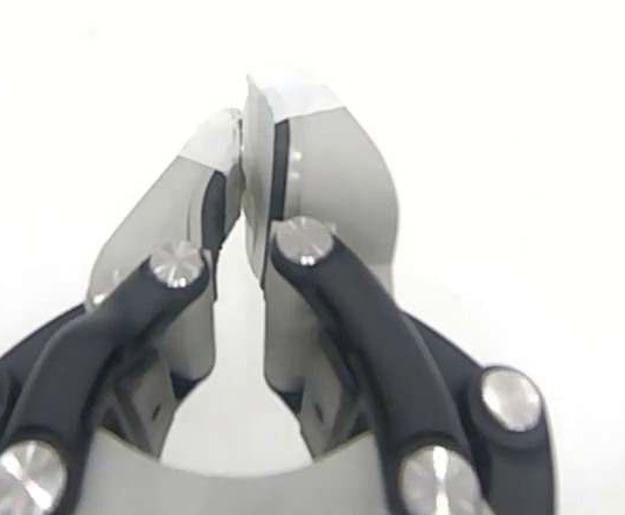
Operator: What distance separates point <62, 154> from the camera?
Robot: 19.9cm.
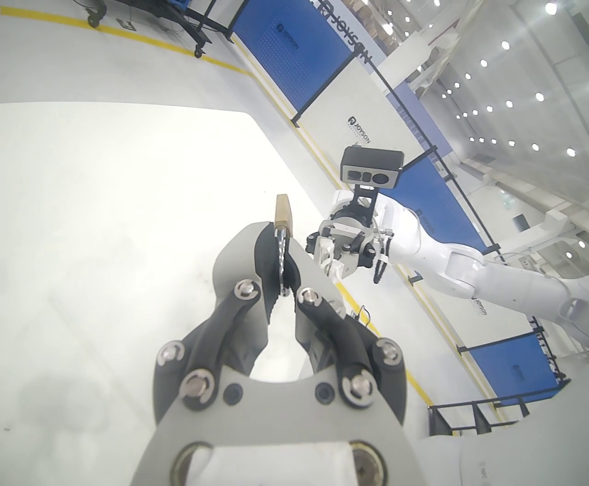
Operator: What distance separates point <325, 301> from the camera?
Robot: 9.0cm.
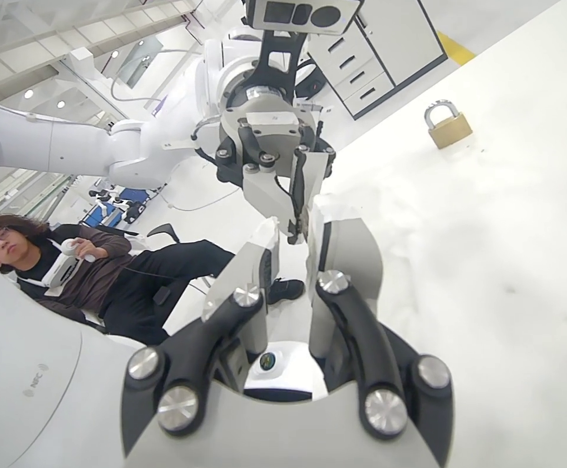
Operator: What distance separates the lock near <448, 123> from the camera?
Robot: 36.3cm.
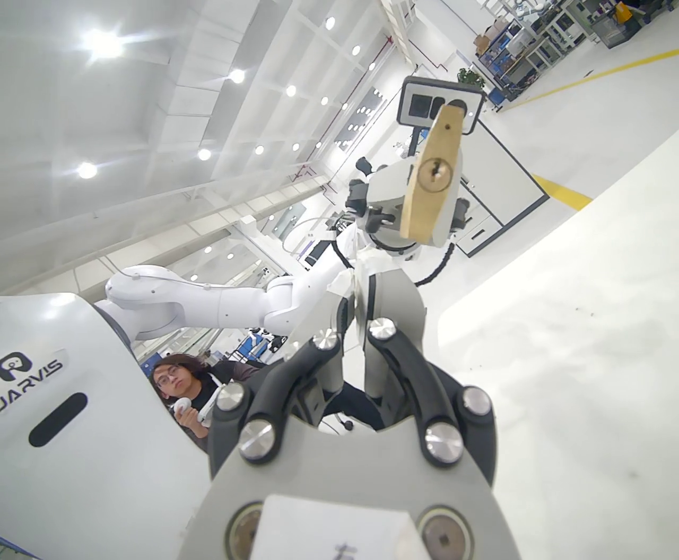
Operator: What distance separates the slotted keyhole near <435, 170> from the camera?
Robot: 12.5cm.
